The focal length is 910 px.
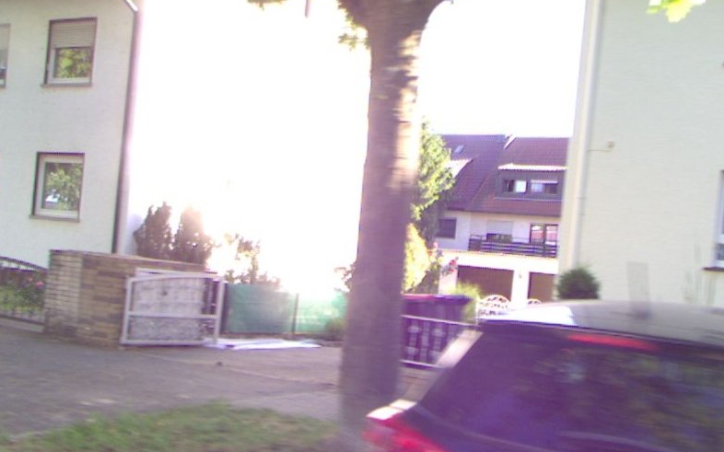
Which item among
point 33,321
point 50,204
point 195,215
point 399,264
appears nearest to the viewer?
point 399,264

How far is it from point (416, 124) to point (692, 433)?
3.64 meters

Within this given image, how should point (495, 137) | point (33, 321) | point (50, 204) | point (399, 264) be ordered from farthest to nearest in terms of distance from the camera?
point (495, 137), point (50, 204), point (33, 321), point (399, 264)

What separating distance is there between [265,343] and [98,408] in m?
7.43

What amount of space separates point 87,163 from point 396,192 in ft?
49.5

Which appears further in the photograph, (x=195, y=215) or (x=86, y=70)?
(x=86, y=70)

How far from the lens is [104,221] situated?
19.3m

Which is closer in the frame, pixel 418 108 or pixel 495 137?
pixel 418 108

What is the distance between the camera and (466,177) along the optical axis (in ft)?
203

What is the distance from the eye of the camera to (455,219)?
60.5 m

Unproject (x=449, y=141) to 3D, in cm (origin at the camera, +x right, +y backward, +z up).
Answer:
(640, -6673, 586)

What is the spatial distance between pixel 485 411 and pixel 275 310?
13.1 metres

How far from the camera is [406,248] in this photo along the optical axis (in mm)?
5980

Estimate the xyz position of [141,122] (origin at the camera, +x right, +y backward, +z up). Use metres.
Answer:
(-4.53, -19.12, 2.02)

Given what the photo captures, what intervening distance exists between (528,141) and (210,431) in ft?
192

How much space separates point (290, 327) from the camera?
53.2 feet

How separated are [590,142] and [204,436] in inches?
351

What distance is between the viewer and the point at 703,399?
2.63m

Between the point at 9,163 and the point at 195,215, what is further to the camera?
the point at 9,163

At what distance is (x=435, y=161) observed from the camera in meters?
57.1

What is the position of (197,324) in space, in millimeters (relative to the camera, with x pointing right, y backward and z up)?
(-2367, -13110, -1378)

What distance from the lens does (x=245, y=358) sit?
1241 cm

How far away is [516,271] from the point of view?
33009mm
